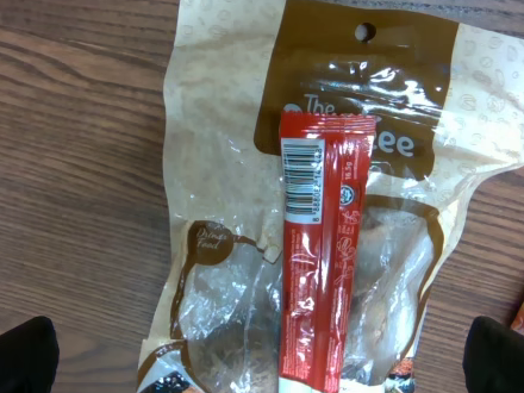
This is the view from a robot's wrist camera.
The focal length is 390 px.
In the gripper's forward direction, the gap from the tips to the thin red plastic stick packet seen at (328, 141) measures 6.4 centimeters.
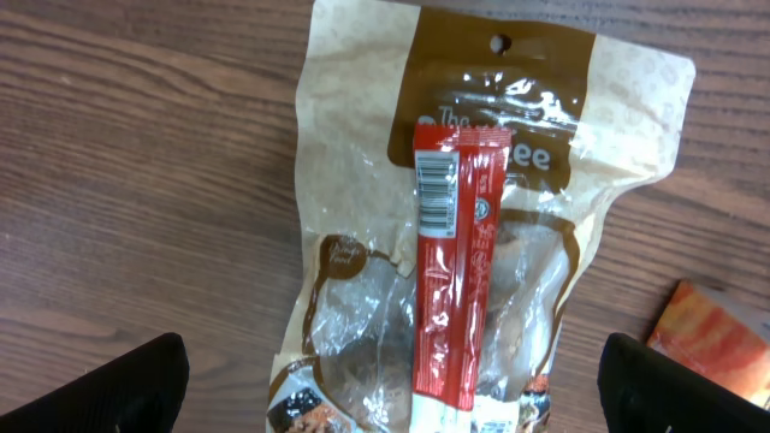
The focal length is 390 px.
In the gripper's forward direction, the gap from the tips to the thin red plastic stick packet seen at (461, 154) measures 6.3 centimeters.
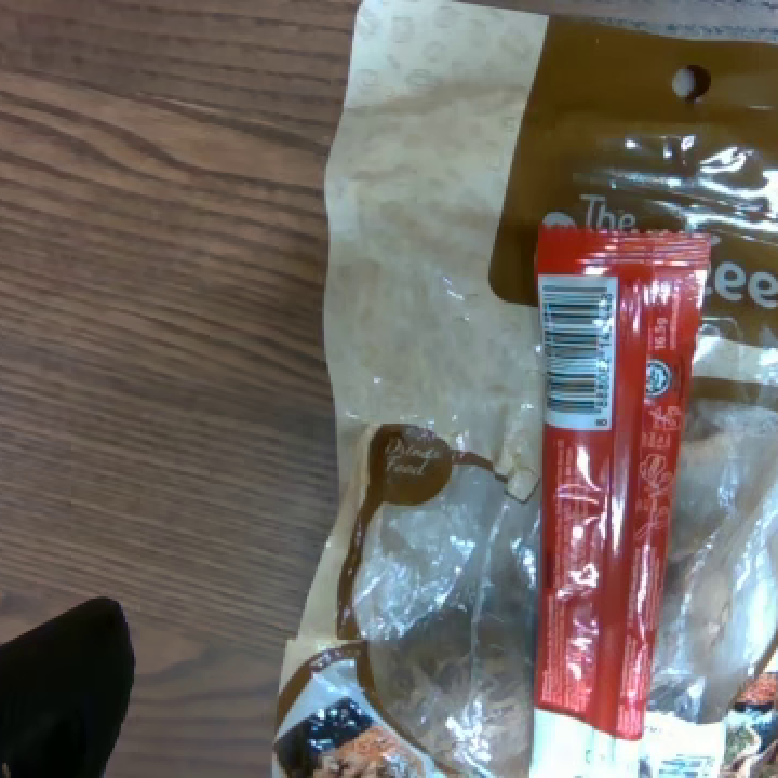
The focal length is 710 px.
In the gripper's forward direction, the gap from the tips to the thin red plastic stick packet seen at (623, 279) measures 6.4 centimeters.
